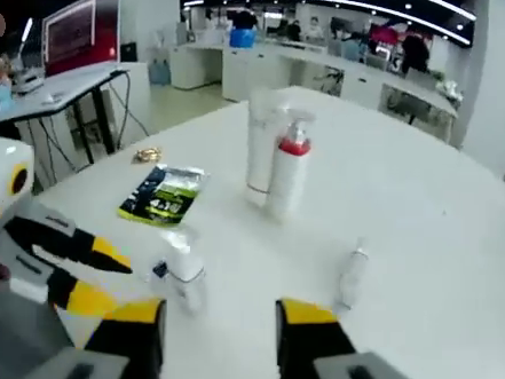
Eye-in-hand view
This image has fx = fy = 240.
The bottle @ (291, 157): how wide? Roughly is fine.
About 2 inches
